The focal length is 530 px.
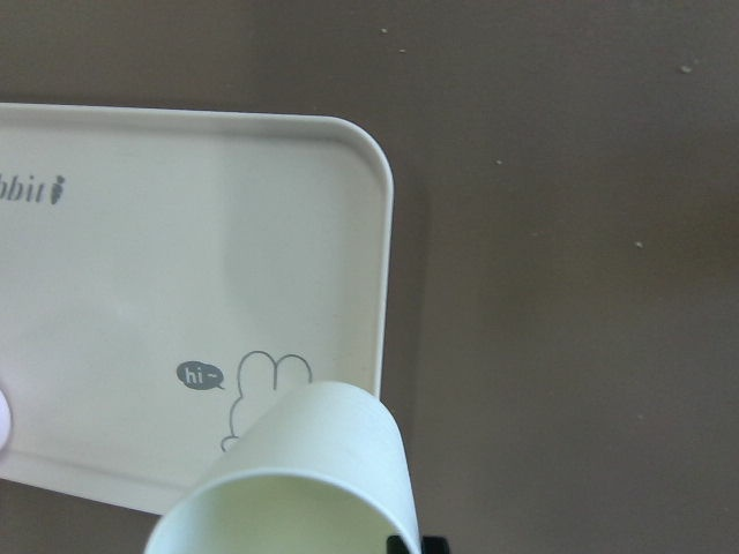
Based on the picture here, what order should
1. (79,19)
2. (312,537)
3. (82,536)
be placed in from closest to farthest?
(312,537)
(79,19)
(82,536)

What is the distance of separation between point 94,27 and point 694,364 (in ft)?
1.140

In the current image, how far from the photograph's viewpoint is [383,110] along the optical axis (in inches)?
10.21

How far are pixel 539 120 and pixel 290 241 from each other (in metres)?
0.134

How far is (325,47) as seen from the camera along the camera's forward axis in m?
0.262

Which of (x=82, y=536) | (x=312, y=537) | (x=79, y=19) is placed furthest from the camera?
(x=82, y=536)

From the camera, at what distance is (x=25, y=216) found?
310mm

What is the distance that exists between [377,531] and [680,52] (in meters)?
0.234

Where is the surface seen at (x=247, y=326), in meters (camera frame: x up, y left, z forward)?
(-0.027, 0.066, 0.288)

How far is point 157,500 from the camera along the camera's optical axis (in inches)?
12.38

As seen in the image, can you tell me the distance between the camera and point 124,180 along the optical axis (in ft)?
0.963

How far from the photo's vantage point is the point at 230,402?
29.6cm

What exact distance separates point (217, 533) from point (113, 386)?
6.65 inches

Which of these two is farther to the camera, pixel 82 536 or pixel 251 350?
pixel 82 536

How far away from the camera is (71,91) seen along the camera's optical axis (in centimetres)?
29.4

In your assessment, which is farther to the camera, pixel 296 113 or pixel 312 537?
pixel 296 113

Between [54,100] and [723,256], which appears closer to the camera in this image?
[723,256]

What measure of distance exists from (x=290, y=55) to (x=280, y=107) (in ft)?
0.084

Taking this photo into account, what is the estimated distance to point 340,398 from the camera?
19.7cm

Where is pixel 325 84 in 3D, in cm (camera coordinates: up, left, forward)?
(9.4, 2.3, 26.4)

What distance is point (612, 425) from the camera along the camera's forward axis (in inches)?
10.02

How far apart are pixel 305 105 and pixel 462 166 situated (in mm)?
84

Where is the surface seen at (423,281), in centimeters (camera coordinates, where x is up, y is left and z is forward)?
(-0.3, -2.6, 26.5)
